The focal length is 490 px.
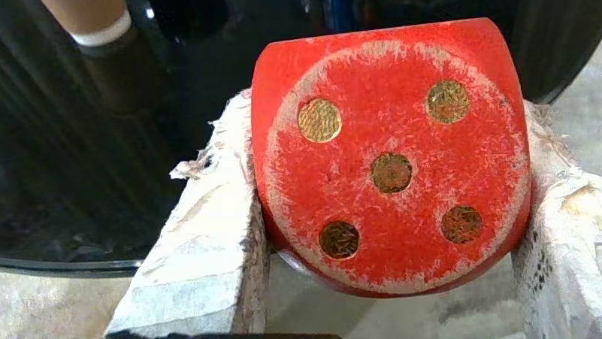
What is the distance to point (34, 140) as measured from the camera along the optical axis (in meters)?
0.42

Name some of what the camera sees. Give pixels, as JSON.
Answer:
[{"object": "red die", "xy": [390, 158]}]

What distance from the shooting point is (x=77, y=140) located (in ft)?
1.35

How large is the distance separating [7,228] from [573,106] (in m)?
0.89

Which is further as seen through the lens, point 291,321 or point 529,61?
point 291,321

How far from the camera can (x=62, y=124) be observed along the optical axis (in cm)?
42.6

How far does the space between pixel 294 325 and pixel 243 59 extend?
0.44m

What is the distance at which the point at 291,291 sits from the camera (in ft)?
2.49

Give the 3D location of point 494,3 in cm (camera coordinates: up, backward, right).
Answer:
(15.9, -44.0, 18.6)

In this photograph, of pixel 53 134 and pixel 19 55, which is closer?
pixel 53 134

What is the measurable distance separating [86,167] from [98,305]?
481mm

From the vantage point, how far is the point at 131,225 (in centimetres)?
35.3

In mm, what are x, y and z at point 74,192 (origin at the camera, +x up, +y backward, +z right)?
(-17, -379, -168)

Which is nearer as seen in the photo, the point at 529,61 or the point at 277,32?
the point at 529,61

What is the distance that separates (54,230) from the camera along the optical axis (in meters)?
0.36

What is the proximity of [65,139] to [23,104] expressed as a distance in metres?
0.07

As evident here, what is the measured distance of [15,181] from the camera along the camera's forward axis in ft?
1.29

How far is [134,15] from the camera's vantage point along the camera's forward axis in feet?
1.66
